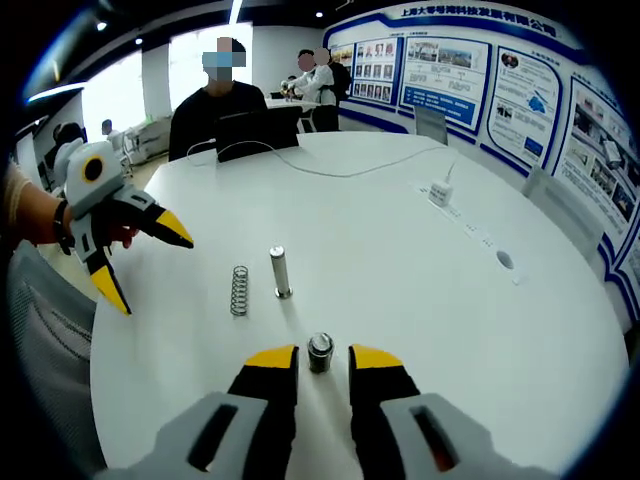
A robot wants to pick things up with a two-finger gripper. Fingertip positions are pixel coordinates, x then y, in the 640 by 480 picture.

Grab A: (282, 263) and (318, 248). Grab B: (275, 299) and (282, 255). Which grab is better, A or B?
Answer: B

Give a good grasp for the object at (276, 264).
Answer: [[266, 294], [293, 259]]

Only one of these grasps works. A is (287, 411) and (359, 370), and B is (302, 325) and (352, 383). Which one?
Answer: B

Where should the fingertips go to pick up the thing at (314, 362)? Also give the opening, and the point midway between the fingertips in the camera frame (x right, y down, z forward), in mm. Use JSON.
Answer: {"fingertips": [[291, 354], [345, 360]], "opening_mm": 37, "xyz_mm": [-4, 75, 130]}

